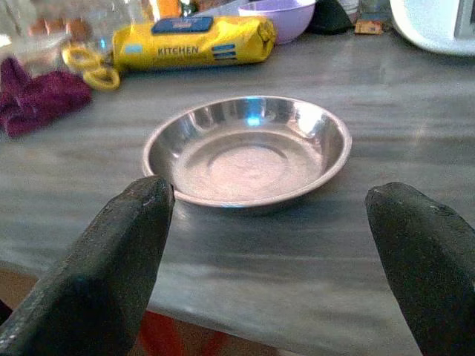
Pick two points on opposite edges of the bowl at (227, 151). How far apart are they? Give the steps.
Physical span ≈ 15.0 cm
Opposite edges: (143, 151), (349, 151)
Apparent span = 349 - 143 = 206 px
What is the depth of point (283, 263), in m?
0.184
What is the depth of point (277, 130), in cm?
27.3
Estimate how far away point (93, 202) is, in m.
0.248
